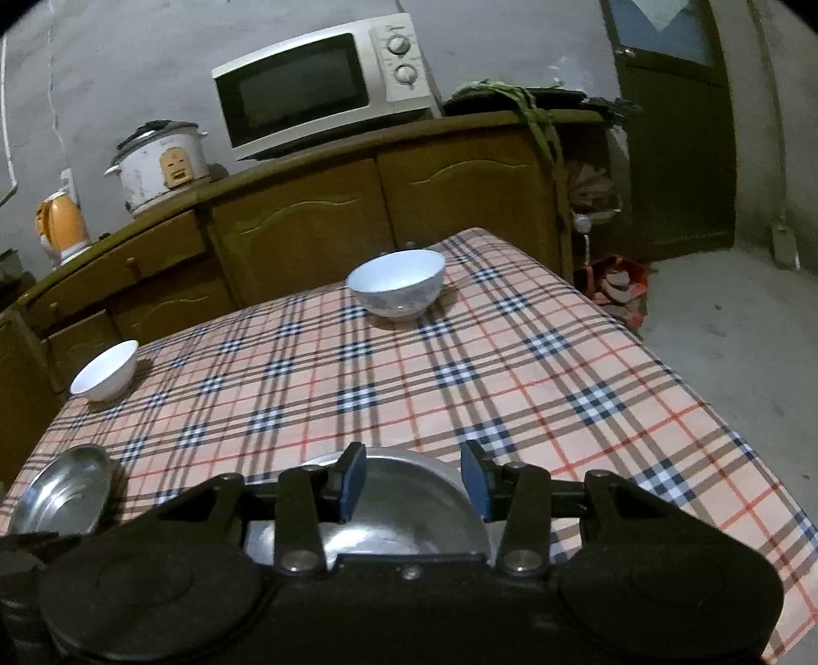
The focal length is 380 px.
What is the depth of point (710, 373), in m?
0.867
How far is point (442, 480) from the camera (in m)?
0.215
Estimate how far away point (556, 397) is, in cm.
31.4
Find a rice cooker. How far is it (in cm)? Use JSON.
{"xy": [160, 160], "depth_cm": 74.5}
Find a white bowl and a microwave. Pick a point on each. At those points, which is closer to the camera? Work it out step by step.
White bowl: pixel (404, 294), depth ≈ 44.4 cm
Microwave: pixel (313, 88), depth ≈ 66.3 cm
Comparison: 44.4 < 66.3
Closer to the camera: white bowl
